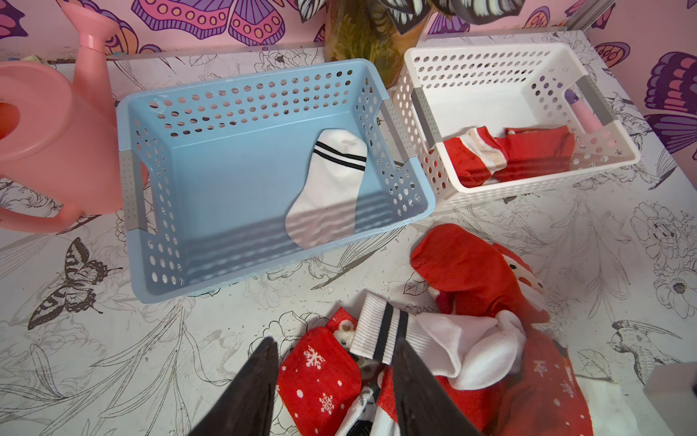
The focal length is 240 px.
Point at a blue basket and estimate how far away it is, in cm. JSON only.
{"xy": [221, 138], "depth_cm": 34.7}
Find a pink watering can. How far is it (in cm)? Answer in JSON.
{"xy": [59, 142], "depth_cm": 20.8}
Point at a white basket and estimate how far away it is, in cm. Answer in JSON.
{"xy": [499, 87], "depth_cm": 44.5}
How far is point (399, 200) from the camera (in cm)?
31.9
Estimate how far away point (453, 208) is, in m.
0.364
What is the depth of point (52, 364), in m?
0.245
